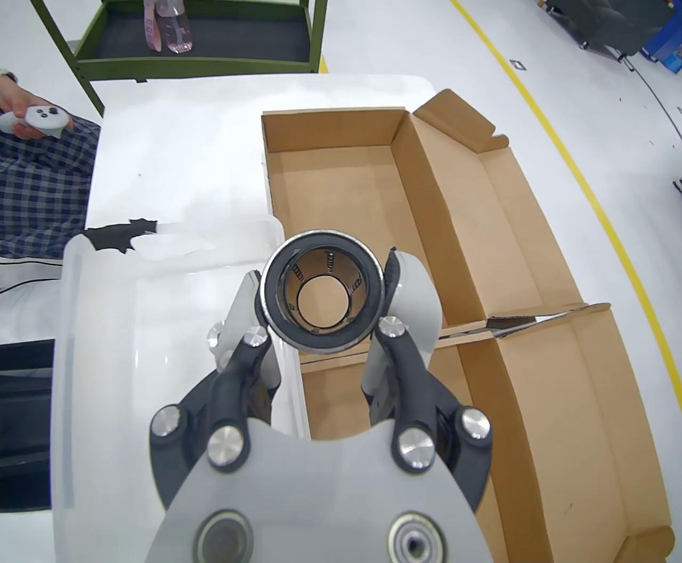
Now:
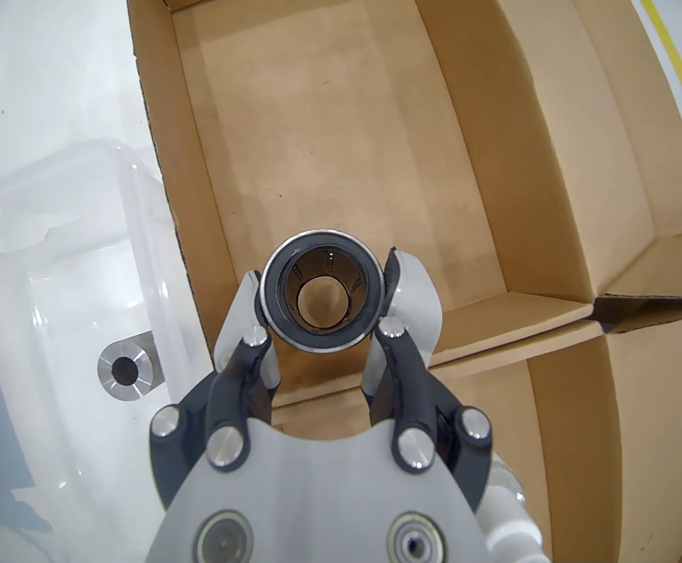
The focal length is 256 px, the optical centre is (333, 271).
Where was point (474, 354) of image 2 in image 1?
hidden
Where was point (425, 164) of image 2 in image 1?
[401, 250]
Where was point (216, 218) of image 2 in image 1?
hidden
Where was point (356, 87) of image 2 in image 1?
[366, 207]
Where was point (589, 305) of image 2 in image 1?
[483, 321]
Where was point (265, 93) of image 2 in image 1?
[317, 203]
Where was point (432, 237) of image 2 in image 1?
hidden
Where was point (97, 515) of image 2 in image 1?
[129, 487]
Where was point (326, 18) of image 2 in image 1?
[353, 172]
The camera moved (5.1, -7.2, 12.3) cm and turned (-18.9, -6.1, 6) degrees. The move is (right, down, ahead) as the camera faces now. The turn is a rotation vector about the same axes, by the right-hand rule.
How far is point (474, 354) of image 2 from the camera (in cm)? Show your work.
Match in image 1: hidden, so can't triangulate
Depth ≈ 13.5 cm
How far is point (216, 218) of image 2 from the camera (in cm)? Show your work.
Match in image 1: hidden, so can't triangulate
Depth ≈ 19.2 cm
